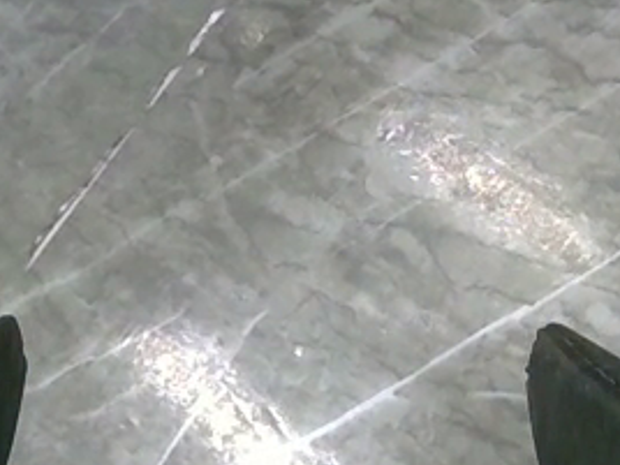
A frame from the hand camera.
(1) From where this photo was taken, how far away is the spot at pixel 193,447?
[1] 46 centimeters
[2] 15 centimeters
[3] 26 centimeters
[4] 8 centimeters
Solution: [3]
(2) From where this photo was taken, how far away is the spot at pixel 186,174?
[1] 28 centimeters
[2] 41 centimeters
[3] 19 centimeters
Solution: [1]
(3) From where this photo was taken, how far away is the spot at pixel 179,371?
[1] 66 centimeters
[2] 42 centimeters
[3] 27 centimeters
Solution: [3]
(4) From where this photo was taken, how far away is the spot at pixel 459,183?
[1] 25 centimeters
[2] 13 centimeters
Solution: [1]
